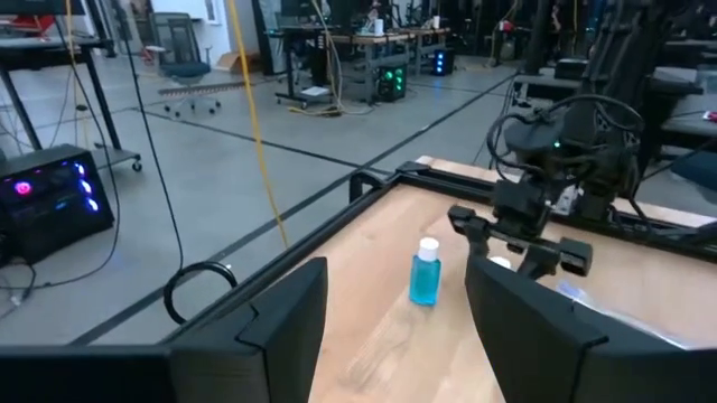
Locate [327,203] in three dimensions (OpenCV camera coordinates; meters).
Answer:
(-0.235, -0.013, 2.547)

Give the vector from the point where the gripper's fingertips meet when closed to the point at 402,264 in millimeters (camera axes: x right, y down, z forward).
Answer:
(51, 70, 432)

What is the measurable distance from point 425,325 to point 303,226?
1.886m

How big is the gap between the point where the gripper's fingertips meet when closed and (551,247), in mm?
384

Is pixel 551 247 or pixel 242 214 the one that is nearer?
pixel 551 247

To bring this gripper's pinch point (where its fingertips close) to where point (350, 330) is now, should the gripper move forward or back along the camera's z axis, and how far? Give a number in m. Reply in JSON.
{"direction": "forward", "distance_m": 0.320}

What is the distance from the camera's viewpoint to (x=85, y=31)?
106.22 inches

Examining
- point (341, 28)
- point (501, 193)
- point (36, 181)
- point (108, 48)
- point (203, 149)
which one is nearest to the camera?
point (501, 193)

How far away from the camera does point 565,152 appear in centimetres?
43.3

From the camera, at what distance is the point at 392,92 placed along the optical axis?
5104 mm

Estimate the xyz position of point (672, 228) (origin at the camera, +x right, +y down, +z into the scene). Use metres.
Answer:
(0.515, 0.040, 0.594)

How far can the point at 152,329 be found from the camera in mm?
1534

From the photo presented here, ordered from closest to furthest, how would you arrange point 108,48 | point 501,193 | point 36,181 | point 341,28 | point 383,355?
point 383,355, point 501,193, point 36,181, point 108,48, point 341,28

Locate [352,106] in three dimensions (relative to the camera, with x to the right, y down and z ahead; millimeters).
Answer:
(-122, -1322, 4894)

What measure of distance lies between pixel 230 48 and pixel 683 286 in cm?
664.3

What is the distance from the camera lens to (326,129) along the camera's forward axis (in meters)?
4.063

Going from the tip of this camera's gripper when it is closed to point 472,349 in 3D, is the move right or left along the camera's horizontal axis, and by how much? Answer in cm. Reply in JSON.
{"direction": "right", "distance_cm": 11.4}

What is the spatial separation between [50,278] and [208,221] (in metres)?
0.827

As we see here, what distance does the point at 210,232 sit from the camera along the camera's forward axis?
220.5cm

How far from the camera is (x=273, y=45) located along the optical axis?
19.217ft

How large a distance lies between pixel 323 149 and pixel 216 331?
3.484 m

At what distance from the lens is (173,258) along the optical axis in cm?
198.5

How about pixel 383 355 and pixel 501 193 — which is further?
pixel 501 193

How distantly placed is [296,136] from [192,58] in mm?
2425

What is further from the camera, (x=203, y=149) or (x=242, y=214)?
(x=203, y=149)

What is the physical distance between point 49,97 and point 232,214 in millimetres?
2700

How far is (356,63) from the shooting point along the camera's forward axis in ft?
16.757
